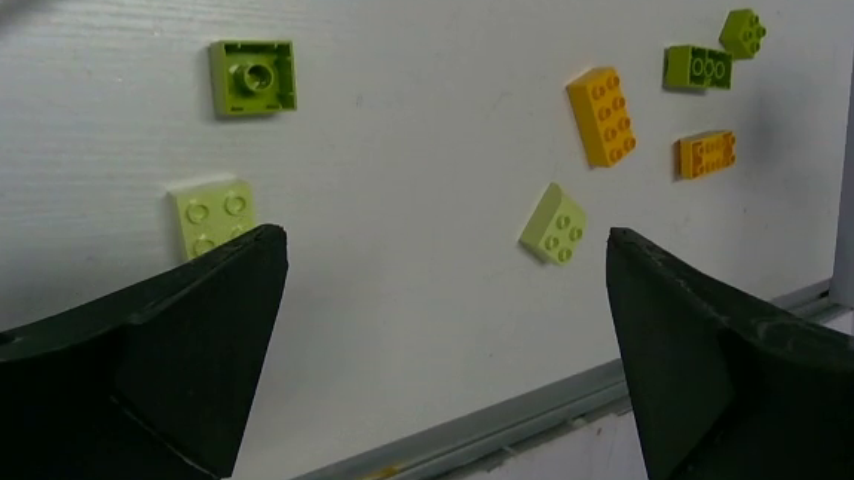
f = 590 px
Query: If this image were projected onto a see-through screen, is the lime green lego at pixel 253,72 on the right or left for viewers on the projector's side?
Result: Left
Query: Suppose someone insists the lime green lego at pixel 253,72 is not farther from the camera than the orange lego at pixel 596,94. Are they right or wrong?
Result: Right
Query: Moving straight from the camera at a steady speed, which of the orange lego at pixel 596,94 or the lime green lego at pixel 253,72 would be reached sooner?
Result: The lime green lego
Query: Pushing the lime green lego at pixel 253,72 away from the orange lego at pixel 596,94: left or right, camera view?
Result: Left
Query: Is 'go left' good advice for getting the gripper to the orange lego at pixel 596,94, judging by the camera view?
Result: No
